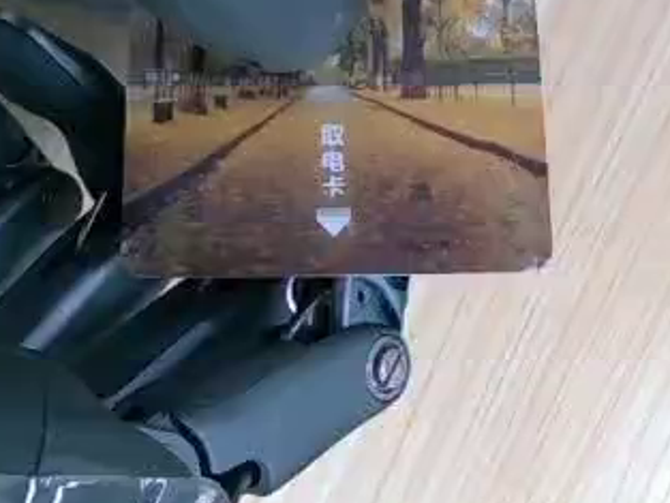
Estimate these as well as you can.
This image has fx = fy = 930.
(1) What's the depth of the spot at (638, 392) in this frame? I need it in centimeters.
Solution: 23.2
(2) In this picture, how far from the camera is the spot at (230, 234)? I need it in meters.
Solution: 0.116
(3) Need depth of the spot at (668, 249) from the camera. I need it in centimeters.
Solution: 21.7
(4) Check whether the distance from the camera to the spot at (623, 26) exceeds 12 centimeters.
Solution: yes
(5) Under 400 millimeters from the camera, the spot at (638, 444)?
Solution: yes
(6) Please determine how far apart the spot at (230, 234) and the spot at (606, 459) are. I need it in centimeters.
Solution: 15.5
